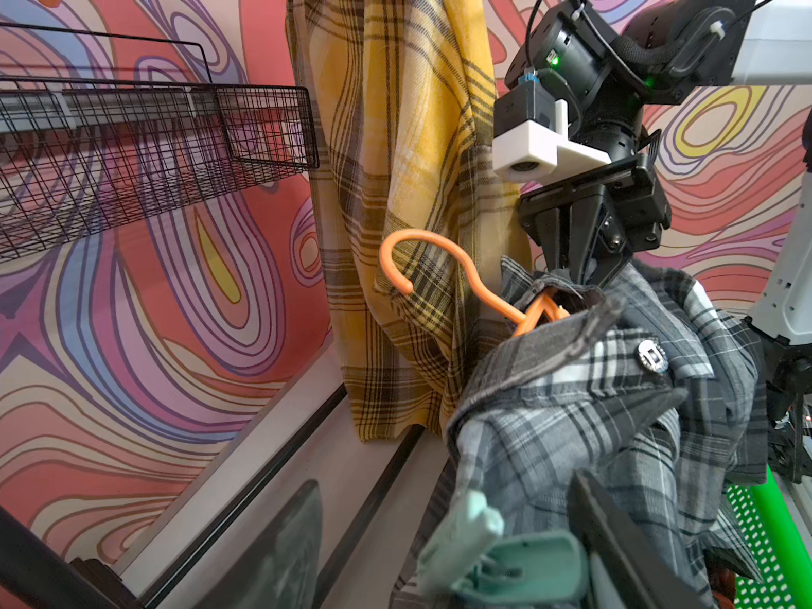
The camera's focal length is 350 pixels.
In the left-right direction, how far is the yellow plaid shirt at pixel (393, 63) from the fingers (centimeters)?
2.9 centimeters left.
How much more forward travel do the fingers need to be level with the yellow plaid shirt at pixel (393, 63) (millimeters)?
253 millimeters.
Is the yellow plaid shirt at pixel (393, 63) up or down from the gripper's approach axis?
Up.
